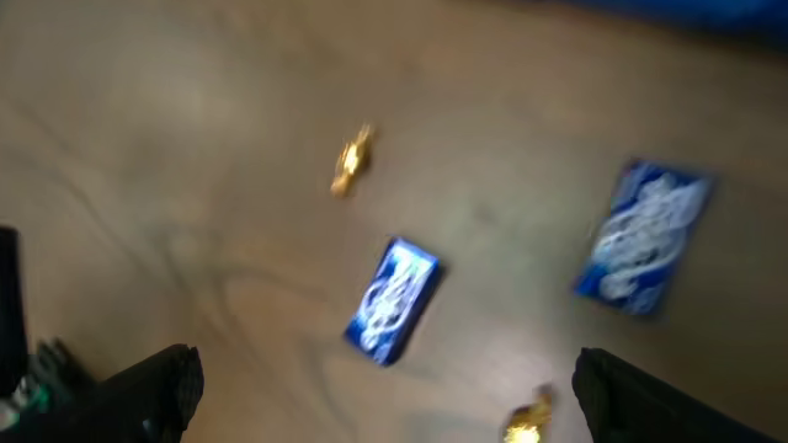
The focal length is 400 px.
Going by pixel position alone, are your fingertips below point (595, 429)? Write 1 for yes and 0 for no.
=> 0
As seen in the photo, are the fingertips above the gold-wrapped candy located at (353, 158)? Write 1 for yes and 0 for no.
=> 0
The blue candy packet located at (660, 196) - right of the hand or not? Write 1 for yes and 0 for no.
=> 1
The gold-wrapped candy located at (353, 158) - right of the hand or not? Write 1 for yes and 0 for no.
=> 0
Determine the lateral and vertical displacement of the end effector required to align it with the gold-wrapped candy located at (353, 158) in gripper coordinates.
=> 3.1 centimetres to the left, 2.1 centimetres down
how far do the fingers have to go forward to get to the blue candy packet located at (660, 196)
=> ~11.5 centimetres
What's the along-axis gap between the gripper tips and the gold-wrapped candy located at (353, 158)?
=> ~20.5 centimetres
